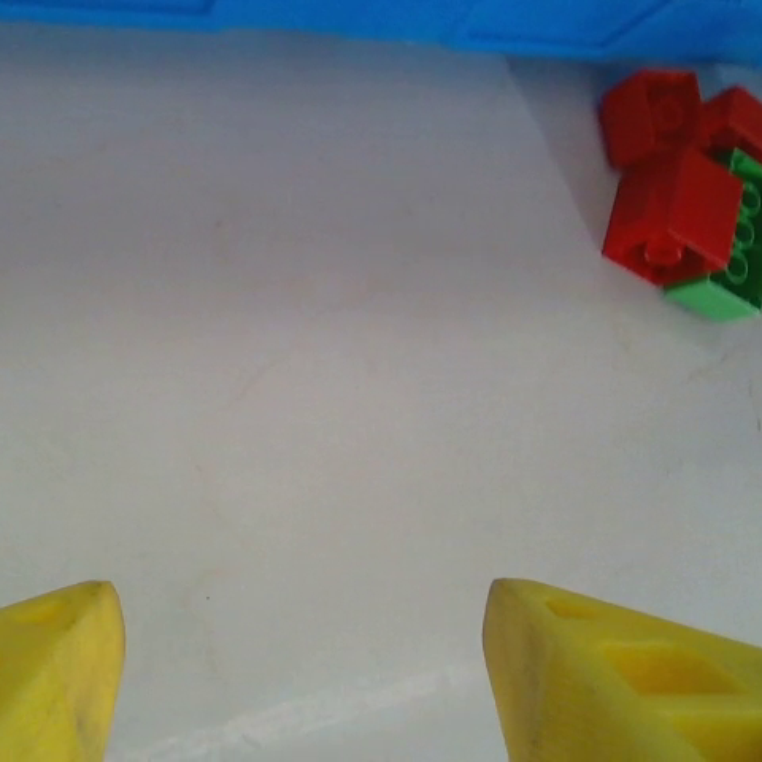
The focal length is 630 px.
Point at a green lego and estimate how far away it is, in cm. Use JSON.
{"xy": [731, 294], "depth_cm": 24.5}
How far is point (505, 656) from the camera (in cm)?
8.5
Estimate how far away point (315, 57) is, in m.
0.223
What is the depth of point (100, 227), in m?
0.192
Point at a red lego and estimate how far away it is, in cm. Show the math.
Pixel: (670, 230)
Endpoints: (658, 284), (693, 148)
Size in pixels = √((693 - 658)² + (284 - 148)²) = 140 px
Real size ≈ 5.4 cm
Distance = focal length × real size / size in pixels = 630 × 5.4 / 140 = 24.3 cm
